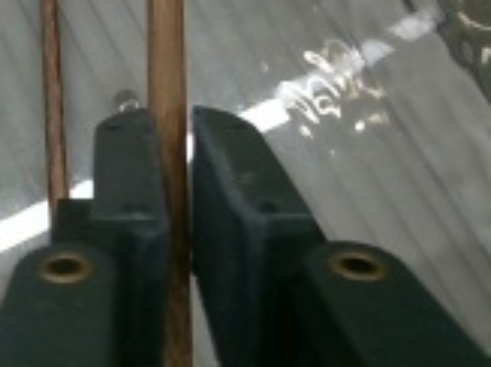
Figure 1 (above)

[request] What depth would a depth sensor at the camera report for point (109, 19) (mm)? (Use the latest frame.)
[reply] Approx. 202 millimetres.
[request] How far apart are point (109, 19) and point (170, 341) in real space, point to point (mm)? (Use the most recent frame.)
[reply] Approx. 136 millimetres.
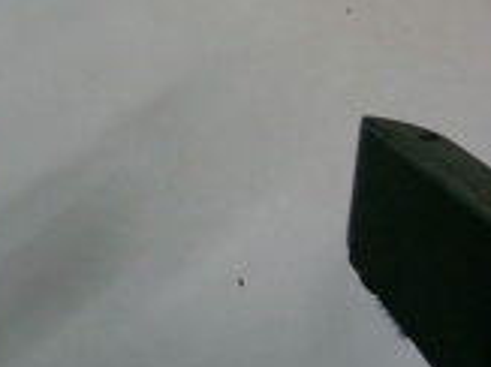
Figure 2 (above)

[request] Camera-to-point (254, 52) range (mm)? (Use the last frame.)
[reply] Approx. 166 millimetres.
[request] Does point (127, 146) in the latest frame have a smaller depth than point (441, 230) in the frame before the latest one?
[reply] Yep.
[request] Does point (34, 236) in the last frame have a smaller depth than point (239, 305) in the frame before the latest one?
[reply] Nope.
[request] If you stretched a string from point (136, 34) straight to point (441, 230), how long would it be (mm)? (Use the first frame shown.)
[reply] Approx. 108 millimetres.
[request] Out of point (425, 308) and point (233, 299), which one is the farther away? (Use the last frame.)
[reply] Point (233, 299).
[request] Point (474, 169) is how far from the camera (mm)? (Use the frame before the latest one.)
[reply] Approx. 193 millimetres.
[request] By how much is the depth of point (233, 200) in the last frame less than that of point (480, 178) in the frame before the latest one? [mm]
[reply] 39 millimetres.
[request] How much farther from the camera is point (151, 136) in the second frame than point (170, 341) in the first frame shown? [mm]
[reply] 59 millimetres.
